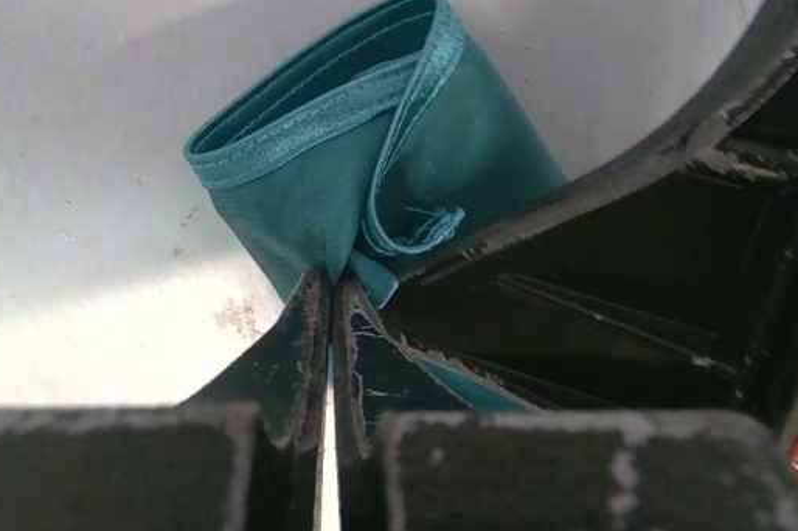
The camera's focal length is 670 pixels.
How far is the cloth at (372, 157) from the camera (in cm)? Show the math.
Real size ~ 7.1 cm
Edge pixels: (244, 243), (497, 74)
Apparent size = sqrt((497 - 244)**2 + (243 - 74)**2) = 304 px
Distance = focal length * real size / apparent size = 670 * 7.1 / 304 = 15.6 cm
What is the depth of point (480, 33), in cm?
17.2
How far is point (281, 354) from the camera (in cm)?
9.8
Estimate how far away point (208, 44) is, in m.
0.156
